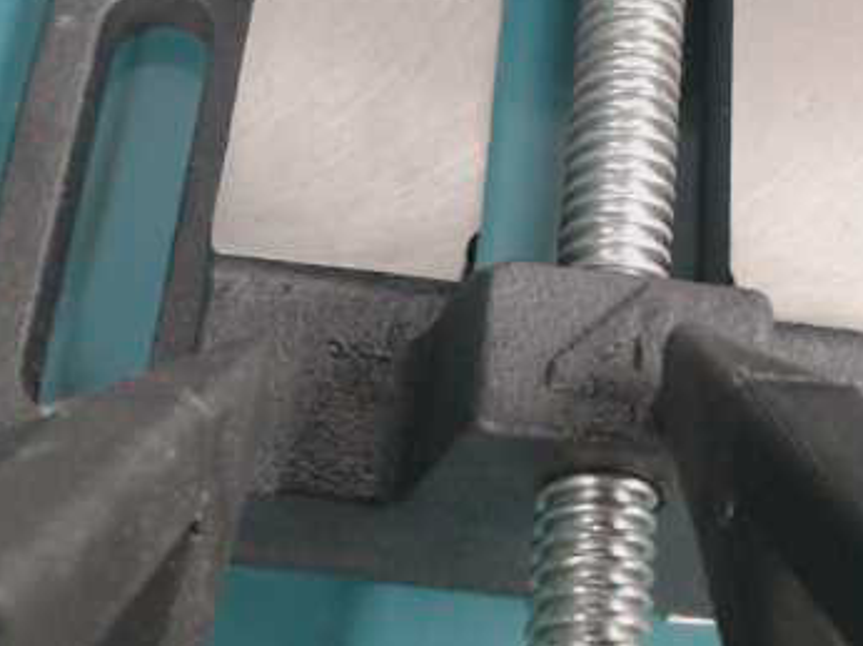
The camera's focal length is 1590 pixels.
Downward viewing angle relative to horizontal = 65°
